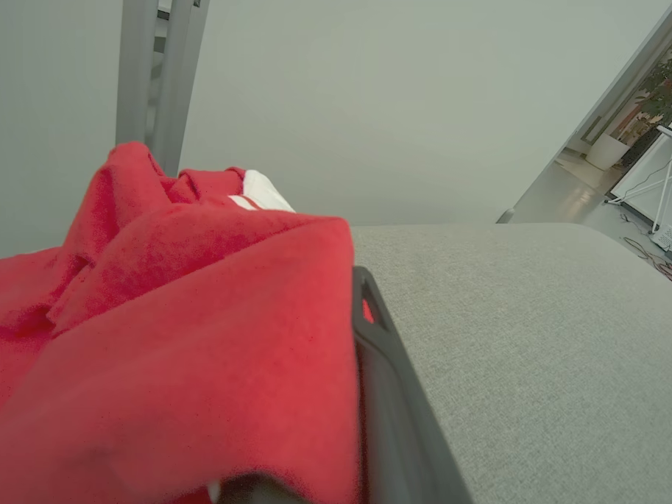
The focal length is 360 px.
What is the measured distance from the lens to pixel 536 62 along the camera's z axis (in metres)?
0.699

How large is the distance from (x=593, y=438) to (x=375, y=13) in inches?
20.87

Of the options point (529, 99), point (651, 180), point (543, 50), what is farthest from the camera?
point (651, 180)

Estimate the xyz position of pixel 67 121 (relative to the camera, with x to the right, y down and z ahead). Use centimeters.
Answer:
(-30.7, -14.9, 39.5)

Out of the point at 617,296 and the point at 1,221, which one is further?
the point at 617,296

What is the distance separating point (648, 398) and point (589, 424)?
0.113m

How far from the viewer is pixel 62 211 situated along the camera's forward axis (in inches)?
18.08

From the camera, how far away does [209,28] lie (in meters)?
0.404

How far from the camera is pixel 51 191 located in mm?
437

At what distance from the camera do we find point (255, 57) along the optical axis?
450mm

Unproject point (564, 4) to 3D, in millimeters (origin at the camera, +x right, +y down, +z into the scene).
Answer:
(413, -450, 630)

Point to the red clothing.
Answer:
(154, 366)

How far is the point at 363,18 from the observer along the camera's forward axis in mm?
480

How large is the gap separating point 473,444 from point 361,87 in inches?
19.82

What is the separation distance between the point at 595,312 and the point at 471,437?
1.007 feet

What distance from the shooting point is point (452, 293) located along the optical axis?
1.103 ft

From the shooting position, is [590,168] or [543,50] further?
[590,168]

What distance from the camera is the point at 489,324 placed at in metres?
0.318
